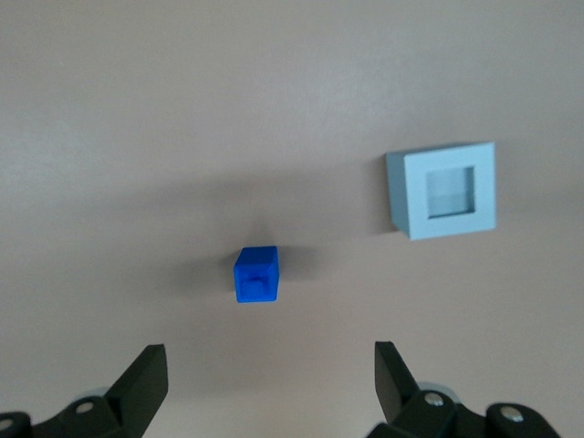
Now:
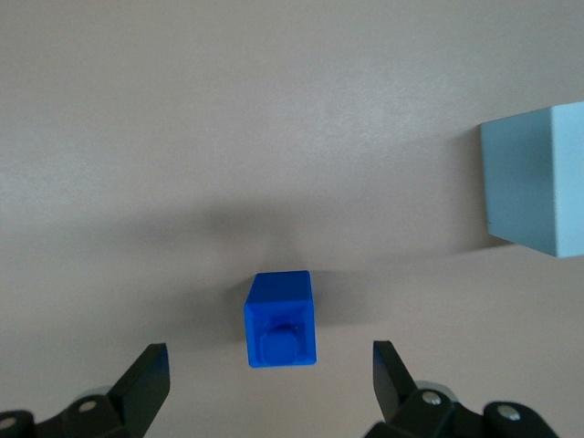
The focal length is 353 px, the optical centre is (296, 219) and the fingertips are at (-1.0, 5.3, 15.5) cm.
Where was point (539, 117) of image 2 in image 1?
[401, 161]
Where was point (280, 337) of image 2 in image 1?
[254, 284]
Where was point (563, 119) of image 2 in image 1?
[410, 164]
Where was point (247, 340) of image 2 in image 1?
[235, 286]
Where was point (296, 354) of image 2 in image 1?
[263, 294]
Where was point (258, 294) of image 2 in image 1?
[243, 260]
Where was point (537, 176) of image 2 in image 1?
[403, 193]
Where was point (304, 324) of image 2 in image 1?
[268, 276]
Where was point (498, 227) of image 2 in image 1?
[393, 220]
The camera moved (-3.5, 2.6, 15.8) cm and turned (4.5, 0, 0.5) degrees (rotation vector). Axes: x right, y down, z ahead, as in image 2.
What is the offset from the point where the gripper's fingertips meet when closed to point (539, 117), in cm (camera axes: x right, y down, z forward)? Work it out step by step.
Same point in image 1: (401, 161)
Lens distortion: small
Corrected for the turn = (401, 161) rotated by (-4.5, 0, -0.5) degrees = (400, 188)
Parallax in x = 400 - 539 = -139 px
Pixels from centre = 400 - 296 = 104 px
Depth = (focal length * move right - pixels from centre * move ahead) / parallax = (353 * (-3.5) - 104 * 15.8) / (-139) = (-1235.5 - 1643.2) / (-139) = -2878.7 / (-139) = 20.7 cm
Right of the camera ≈ 14.5 cm
Down from the camera ≈ -6.1 cm
From the fingertips = (right, down, depth) - fingertips = (14.5, -6.1, 20.7) - (-1.0, 5.3, 15.5) = (15.5, -11.4, 5.2) cm
Is that point where the fingertips would close? no
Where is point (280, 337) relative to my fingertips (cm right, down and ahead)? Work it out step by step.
Same point in image 1: (254, 284)
Lens distortion: small
Corrected for the turn = (254, 284) rotated by (-4.5, 0, -0.5) degrees = (254, 314)
Parallax in x = 254 - 280 = -26 px
Pixels from centre = 254 - 296 = -42 px
Depth = (focal length * move right - pixels from centre * move ahead) / parallax = (353 * (-3.5) - (-42) * 15.8) / (-26) = (-1235.5 - (-663.6)) / (-26) = -571.9 / (-26) = 22.0 cm
Right of the camera = (x - centre x) * depth / focal length = (280 - 296) * 22.0 / 353 = -1.0 cm
Down from the camera = (y - centre y) * depth / focal length = (337 - 219) * 22.0 / 353 = 7.4 cm
From the fingertips = (right, down, depth) - fingertips = (-1.0, 7.4, 22.0) - (-1.0, 5.3, 15.5) = (0.0, 2.1, 6.5) cm
Is that point where the fingertips would close? no
